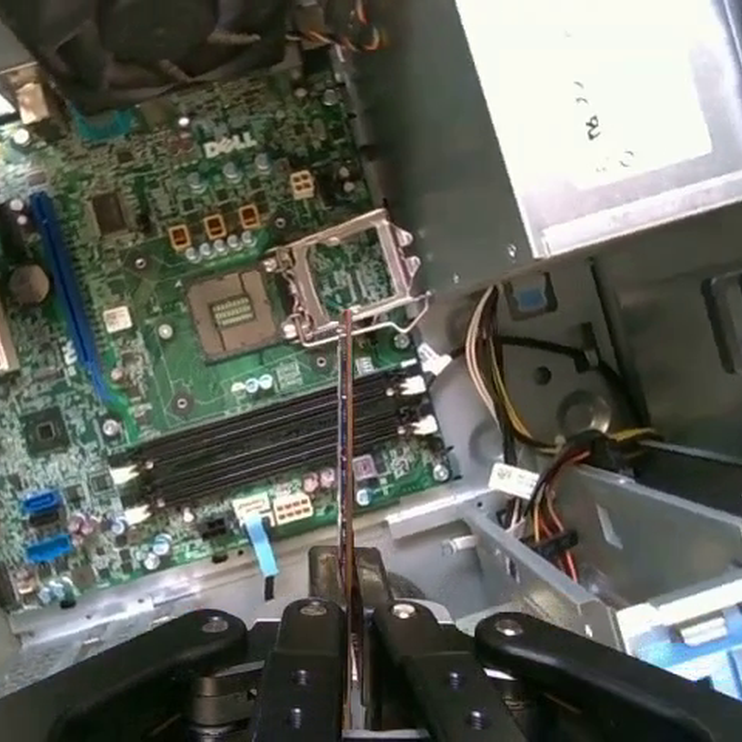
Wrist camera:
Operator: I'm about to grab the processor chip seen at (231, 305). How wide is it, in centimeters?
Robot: About 3.9 centimeters across.
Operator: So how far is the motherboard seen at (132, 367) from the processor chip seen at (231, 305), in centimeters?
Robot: approx 6.0 centimeters
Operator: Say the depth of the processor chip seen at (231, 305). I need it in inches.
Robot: 12.5 inches or so.
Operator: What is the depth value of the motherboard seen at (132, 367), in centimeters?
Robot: Somewhere near 31.7 centimeters.
